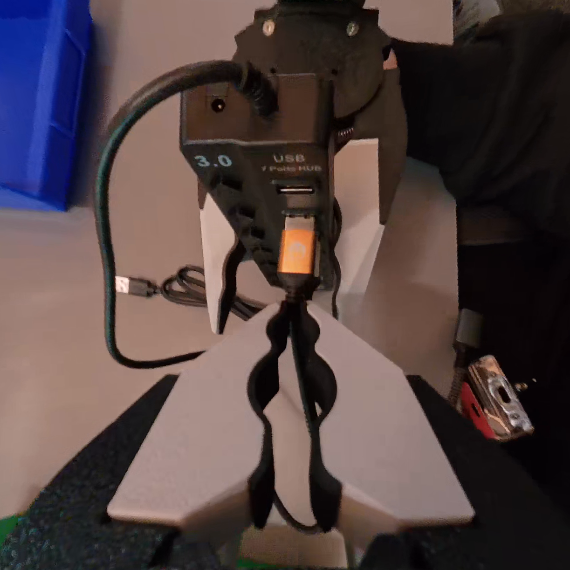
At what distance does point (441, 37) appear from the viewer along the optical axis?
1.109 ft

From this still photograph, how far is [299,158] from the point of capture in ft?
0.352

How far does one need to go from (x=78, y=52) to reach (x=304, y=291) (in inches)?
13.82

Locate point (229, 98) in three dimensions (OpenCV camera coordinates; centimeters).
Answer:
(-1.4, -4.7, 10.7)

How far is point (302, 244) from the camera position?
13.3cm

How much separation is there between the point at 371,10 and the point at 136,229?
24.7cm

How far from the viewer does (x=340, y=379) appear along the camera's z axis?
0.092 meters

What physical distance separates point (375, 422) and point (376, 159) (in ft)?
0.469

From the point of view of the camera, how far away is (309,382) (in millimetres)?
108

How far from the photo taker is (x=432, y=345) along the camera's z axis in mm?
288

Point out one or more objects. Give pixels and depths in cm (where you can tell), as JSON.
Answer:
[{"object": "orange USB plug", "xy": [298, 253], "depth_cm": 13.3}, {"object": "loose black cable", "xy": [178, 285]}, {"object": "dark sleeve", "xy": [561, 129], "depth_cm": 25.9}, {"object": "braided cable", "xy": [302, 386]}, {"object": "black USB hub", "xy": [256, 147], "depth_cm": 10.4}]

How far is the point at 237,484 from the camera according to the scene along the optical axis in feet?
0.211

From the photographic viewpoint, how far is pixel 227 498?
0.062 meters

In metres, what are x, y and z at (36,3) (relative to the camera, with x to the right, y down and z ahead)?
(-0.228, -0.252, 0.397)

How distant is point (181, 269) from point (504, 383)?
302mm
